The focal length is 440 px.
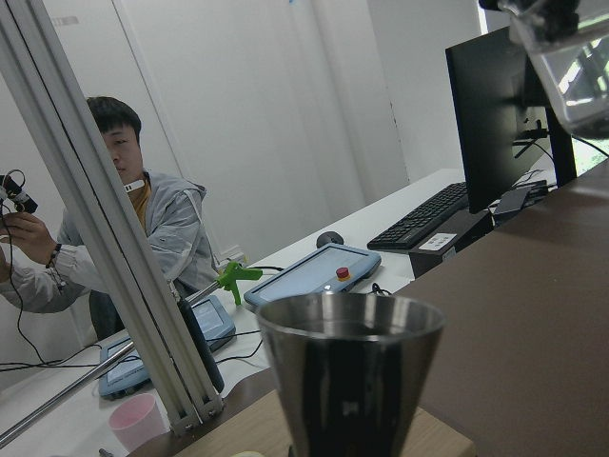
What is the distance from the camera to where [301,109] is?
2776 mm

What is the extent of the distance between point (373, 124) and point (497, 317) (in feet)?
6.324

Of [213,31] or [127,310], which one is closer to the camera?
[127,310]

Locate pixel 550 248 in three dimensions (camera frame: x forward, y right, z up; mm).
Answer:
(722, 401, -28)

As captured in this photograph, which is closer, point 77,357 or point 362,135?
point 77,357

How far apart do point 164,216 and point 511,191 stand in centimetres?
95.0

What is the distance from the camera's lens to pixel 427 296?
0.701 meters

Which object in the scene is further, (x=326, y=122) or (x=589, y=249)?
(x=326, y=122)

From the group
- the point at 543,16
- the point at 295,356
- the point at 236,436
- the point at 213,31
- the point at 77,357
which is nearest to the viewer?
the point at 543,16

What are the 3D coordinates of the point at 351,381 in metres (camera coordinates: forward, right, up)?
(0.192, 0.020, -0.065)

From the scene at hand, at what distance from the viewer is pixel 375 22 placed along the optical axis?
2.145 m

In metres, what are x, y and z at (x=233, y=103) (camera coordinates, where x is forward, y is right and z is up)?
(2.566, -0.414, 0.741)

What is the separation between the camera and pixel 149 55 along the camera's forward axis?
2.307m

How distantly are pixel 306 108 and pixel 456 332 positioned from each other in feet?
7.618

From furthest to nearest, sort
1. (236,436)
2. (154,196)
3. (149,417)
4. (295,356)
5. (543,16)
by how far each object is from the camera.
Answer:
(154,196) → (149,417) → (236,436) → (295,356) → (543,16)

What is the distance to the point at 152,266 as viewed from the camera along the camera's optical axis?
1.700 feet

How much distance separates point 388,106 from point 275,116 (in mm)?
756

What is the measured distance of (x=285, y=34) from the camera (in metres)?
2.586

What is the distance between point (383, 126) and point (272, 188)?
0.797 metres

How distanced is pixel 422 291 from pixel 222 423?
1.200ft

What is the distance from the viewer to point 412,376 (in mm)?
205

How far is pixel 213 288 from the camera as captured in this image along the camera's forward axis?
1.043 metres

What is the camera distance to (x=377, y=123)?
2.367m
